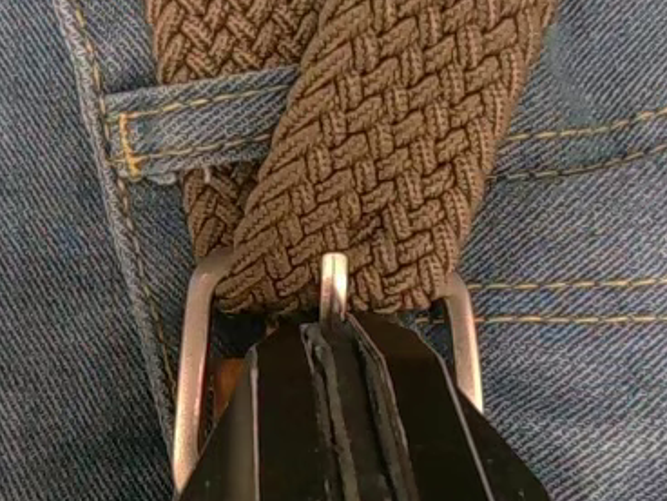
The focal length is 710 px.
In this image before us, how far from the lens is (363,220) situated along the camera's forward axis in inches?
3.75

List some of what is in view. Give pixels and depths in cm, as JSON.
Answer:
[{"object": "buckle", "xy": [191, 354], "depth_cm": 9.2}]

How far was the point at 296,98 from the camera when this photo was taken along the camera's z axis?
3.94 inches

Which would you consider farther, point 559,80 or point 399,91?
point 559,80

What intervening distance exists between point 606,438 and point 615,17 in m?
0.073

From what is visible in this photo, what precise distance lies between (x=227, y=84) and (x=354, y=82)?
0.077 ft

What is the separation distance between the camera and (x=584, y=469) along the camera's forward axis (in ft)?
0.336

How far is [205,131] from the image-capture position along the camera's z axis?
0.364ft

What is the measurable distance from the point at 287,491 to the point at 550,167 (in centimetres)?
8.0

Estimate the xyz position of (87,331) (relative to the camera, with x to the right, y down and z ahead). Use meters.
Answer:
(-0.040, 0.013, 0.112)

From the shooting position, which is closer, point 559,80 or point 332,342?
point 332,342

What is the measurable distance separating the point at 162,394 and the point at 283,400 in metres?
0.041

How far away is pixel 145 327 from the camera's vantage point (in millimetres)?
109

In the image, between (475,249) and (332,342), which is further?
(475,249)

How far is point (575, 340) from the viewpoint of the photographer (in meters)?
0.110

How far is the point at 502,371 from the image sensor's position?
0.108 metres

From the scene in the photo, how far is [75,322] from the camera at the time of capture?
11.3 cm

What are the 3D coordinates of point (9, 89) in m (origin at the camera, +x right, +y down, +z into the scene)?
(-0.058, -0.029, 0.127)
